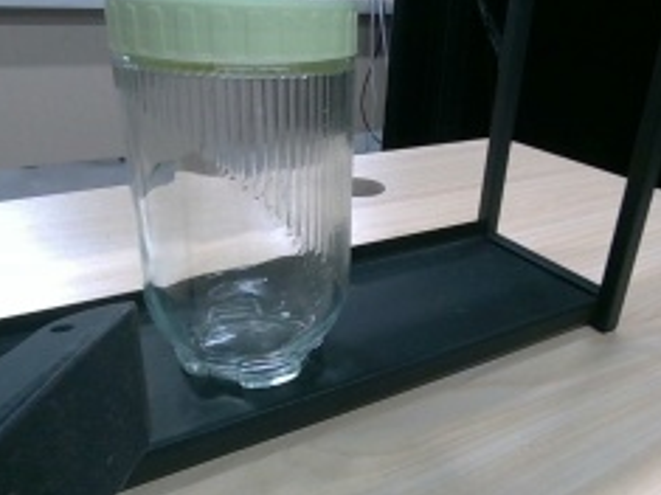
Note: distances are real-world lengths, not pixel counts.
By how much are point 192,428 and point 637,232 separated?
21.9 centimetres

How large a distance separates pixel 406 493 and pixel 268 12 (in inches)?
6.34

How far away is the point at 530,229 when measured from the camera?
1.425 ft

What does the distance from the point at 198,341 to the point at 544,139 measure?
46.98 inches

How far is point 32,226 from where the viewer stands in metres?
0.429

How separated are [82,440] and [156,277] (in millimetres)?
145

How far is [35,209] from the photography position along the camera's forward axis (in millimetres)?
458

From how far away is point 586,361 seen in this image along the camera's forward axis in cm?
28.3

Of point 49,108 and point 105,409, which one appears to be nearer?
point 105,409

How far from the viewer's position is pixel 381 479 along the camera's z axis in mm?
215

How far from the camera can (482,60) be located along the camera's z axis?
142.5cm

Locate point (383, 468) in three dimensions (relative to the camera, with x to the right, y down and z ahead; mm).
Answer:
(20, 81, 220)

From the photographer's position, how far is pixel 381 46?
176.2 centimetres

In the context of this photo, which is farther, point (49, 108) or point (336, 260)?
point (49, 108)

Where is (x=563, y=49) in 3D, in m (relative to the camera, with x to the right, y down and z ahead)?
(0.462, -0.392, 1.182)

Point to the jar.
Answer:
(237, 192)

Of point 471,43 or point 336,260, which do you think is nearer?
point 336,260

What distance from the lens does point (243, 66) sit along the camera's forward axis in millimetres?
178
